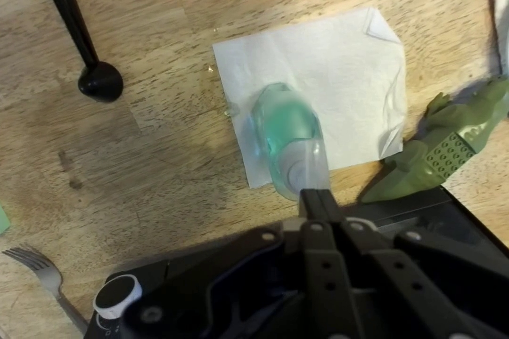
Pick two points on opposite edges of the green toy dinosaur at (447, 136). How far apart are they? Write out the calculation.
Actual size ≈ 12.7 cm
Edges: (400, 197), (493, 78)
Size in the image = sqrt((493 - 400)^2 + (197 - 78)^2) = 151 px
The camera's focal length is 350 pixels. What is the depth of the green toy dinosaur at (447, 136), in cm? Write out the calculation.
Distance from the camera = focal length * actual size / size in the image = 350 * 12.7 / 151 = 29.4 cm
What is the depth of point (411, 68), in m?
0.318
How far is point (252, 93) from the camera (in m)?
0.321
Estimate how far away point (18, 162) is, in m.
0.344
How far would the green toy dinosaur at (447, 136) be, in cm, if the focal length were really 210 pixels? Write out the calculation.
Distance from the camera = focal length * actual size / size in the image = 210 * 12.7 / 151 = 17.7 cm
